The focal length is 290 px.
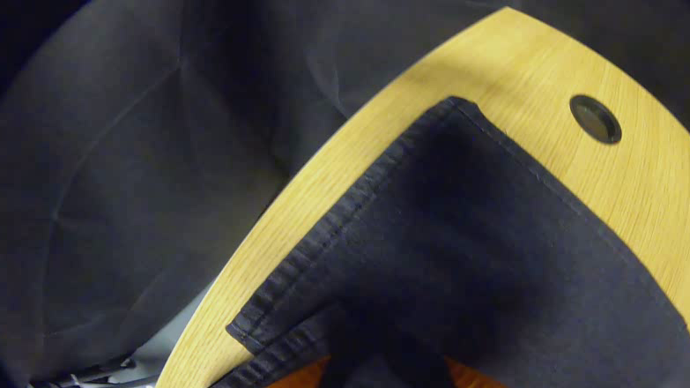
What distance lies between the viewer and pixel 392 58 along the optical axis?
51.7 centimetres

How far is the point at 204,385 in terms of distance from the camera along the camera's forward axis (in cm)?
12.7

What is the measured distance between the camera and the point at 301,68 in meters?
0.583

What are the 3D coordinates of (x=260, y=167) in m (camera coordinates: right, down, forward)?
(-0.231, -0.088, 0.745)

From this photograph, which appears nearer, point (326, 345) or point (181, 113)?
point (326, 345)

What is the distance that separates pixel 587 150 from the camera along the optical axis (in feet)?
0.523

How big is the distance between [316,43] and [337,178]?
513 millimetres

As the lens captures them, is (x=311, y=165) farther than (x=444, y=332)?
Yes

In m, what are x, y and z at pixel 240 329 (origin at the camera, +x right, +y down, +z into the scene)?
(-0.064, 0.085, 0.138)

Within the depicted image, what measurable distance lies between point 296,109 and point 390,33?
1.053ft

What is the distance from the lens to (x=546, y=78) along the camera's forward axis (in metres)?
0.185

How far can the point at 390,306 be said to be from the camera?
0.441ft

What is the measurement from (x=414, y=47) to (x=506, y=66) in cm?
34.7

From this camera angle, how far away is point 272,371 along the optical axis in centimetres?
12.2

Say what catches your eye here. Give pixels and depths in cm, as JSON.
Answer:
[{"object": "cuffs", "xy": [299, 286], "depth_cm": 14.4}]

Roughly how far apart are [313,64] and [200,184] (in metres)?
0.393

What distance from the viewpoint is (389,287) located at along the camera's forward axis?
0.456 feet

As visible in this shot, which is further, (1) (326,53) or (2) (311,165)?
(1) (326,53)
